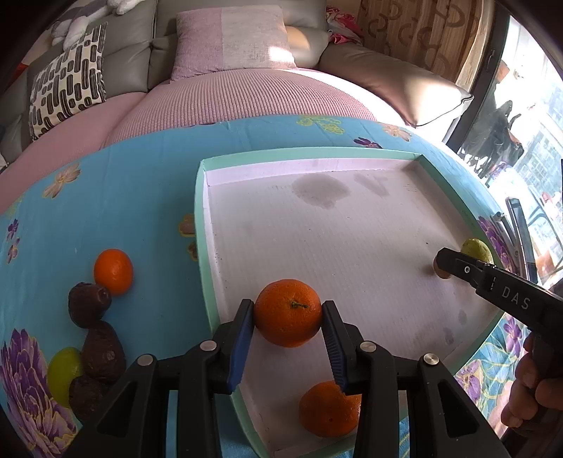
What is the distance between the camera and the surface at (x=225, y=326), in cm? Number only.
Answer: 9
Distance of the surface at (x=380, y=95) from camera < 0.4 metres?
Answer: no
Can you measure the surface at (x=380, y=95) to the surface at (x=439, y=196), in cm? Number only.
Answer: 48
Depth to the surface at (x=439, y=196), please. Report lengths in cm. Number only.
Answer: 24
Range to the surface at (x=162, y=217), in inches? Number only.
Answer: 7
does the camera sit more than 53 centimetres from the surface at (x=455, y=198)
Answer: no
